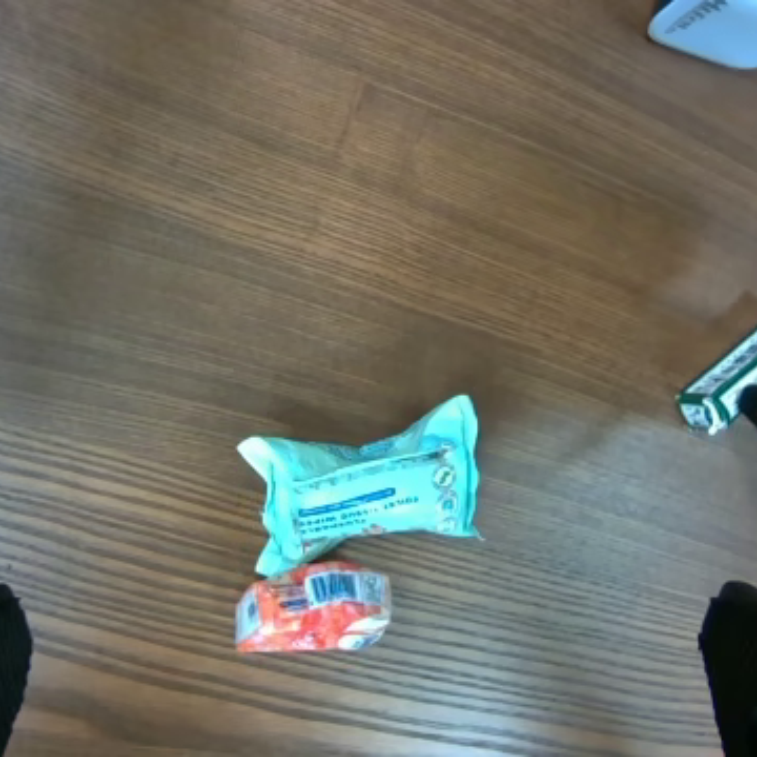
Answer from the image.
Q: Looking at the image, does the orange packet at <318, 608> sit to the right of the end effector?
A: no
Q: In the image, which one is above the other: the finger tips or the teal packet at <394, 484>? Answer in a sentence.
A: In the image, the teal packet at <394, 484> is above the finger tips.
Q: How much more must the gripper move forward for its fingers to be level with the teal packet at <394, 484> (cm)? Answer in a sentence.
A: The approach-axis offset between the TCP and the teal packet at <394, 484> is 20.8 cm.
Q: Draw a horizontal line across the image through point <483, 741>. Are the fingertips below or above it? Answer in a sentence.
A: The fingertips appear above point <483, 741> in the image.
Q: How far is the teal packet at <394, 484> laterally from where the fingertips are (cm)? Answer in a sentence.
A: Lining my fingers up with the teal packet at <394, 484> takes a sideways move of 1.2 cm to the right.
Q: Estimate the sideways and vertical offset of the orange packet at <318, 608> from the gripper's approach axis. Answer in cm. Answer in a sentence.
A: Aligning the claw with the orange packet at <318, 608> in gripper coordinates takes 2.5 cm to the left and 17.2 cm down.
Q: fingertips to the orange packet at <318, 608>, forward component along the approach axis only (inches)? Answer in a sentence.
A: Along where the gripper points, the separation between its tips and the orange packet at <318, 608> is 7.0 in.
